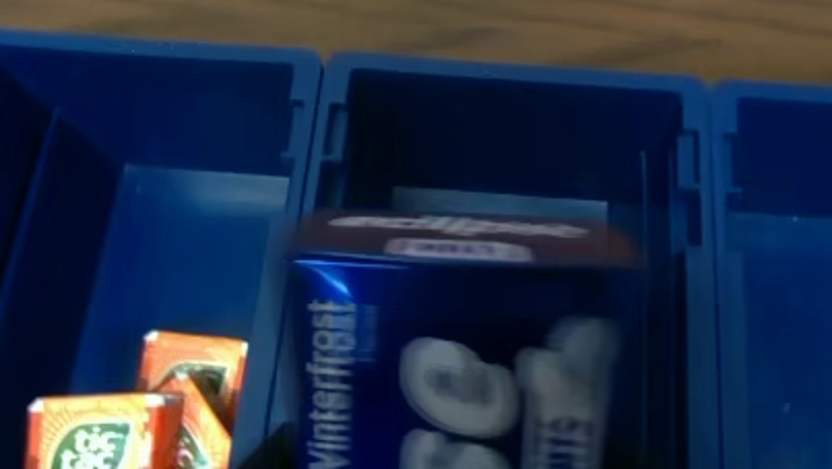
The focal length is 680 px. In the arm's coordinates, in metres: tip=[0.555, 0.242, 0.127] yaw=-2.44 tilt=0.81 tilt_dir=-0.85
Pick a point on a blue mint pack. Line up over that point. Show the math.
Blue mint pack: at (475, 399)
Where the gripper would land: (463, 427)
Error right in the picture ≈ 0.001 m
Error up in the picture ≈ 0.002 m
Picture right, in the arm's axes = (cos(yaw), sin(yaw)) = (cos(-2.44), sin(-2.44)) = (-0.764, -0.645)
Picture up, in the arm's axes = (-sin(yaw), cos(yaw)) = (0.645, -0.764)
Move = error right * picture right + error up * picture up = 0.001 * (-0.764, -0.645) + 0.002 * (0.645, -0.764) = (0.001, -0.002) m
New position = tip + move = (0.555, 0.242) + (0.001, -0.002) = (0.556, 0.240) m
Distance to move = sqrt(0.001^2 + (-0.002)^2) = 0.002 m
Already lined up (within 0.02 m)? 0.002 < 0.02, so yes
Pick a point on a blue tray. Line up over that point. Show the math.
Blue tray: at (711, 151)
Where the gripper would land: (463, 427)
Error right in the picture ≈ 0.059 m
Error up in the picture ≈ 0.069 m
Picture right, in the arm's axes = (cos(yaw), sin(yaw)) = (cos(-2.44), sin(-2.44)) = (-0.764, -0.645)
Picture up, in the arm's axes = (-sin(yaw), cos(yaw)) = (0.645, -0.764)
Move = error right * picture right + error up * picture up = 0.059 * (-0.764, -0.645) + 0.069 * (0.645, -0.764) = (-0.001, -0.091) m
New position = tip + move = (0.555, 0.242) + (-0.001, -0.091) = (0.554, 0.151) m
Distance to move = sqrt((-0.001)^2 + (-0.091)^2) = 0.091 m
Already lined up (within 0.02 m)? 0.091 >= 0.02, so no
